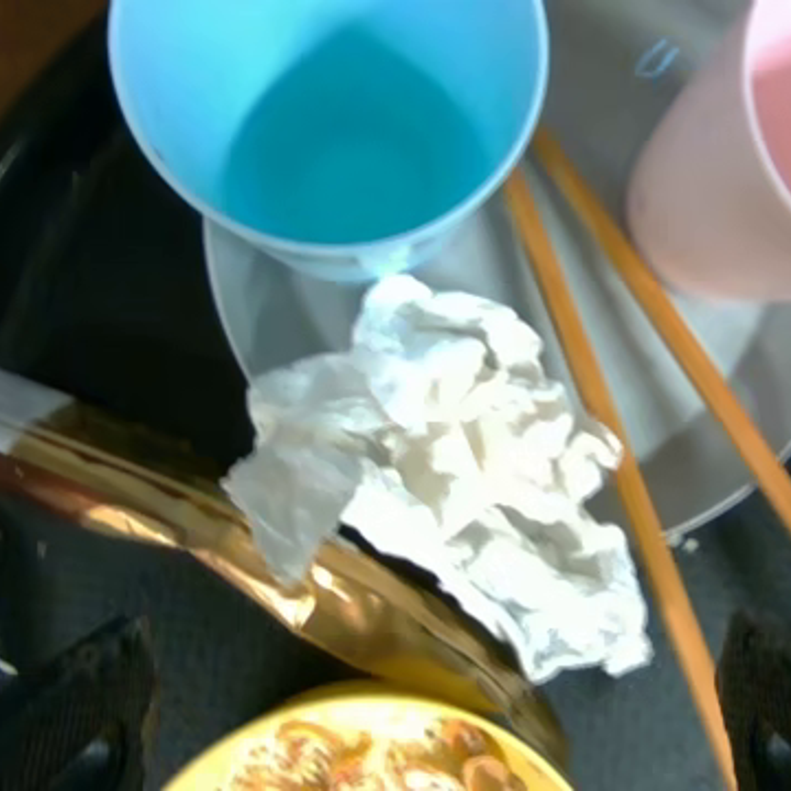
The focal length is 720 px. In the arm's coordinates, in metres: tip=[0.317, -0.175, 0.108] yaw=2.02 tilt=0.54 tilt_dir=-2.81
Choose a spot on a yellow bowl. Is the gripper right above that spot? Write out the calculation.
Yellow bowl: pixel (346, 732)
Spot straight below the gripper: (415, 562)
Error right in the picture ≈ -0.017 m
Error up in the picture ≈ -0.052 m
Picture right, in the arm's axes = (cos(yaw), sin(yaw)) = (cos(2.02), sin(2.02)) = (-0.434, 0.901)
Picture up, in the arm's axes = (-sin(yaw), cos(yaw)) = (-0.901, -0.434)
Move = error right × picture right + error up × picture up = -0.017 × (-0.434, 0.901) + (-0.052) × (-0.901, -0.434) = (0.054, 0.007) m
New position = tip + move = (0.317, -0.175) + (0.054, 0.007) = (0.371, -0.168) m
Distance to move = √(0.054² + 0.007²) = 0.054 m
Lined up (within 0.02 m)? 0.054 ≥ 0.02, so no
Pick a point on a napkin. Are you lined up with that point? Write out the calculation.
Napkin: pixel (429, 447)
Spot straight below the gripper: (415, 562)
Error right in the picture ≈ 0.002 m
Error up in the picture ≈ 0.028 m
Picture right, in the arm's axes = (cos(yaw), sin(yaw)) = (cos(2.02), sin(2.02)) = (-0.434, 0.901)
Picture up, in the arm's axes = (-sin(yaw), cos(yaw)) = (-0.901, -0.434)
Move = error right × picture right + error up × picture up = 0.002 × (-0.434, 0.901) + 0.028 × (-0.901, -0.434) = (-0.026, -0.010) m
New position = tip + move = (0.317, -0.175) + (-0.026, -0.010) = (0.291, -0.185) m
Distance to move = √((-0.026)² + (-0.010)²) = 0.028 m
Lined up (within 0.02 m)? 0.028 ≥ 0.02, so no
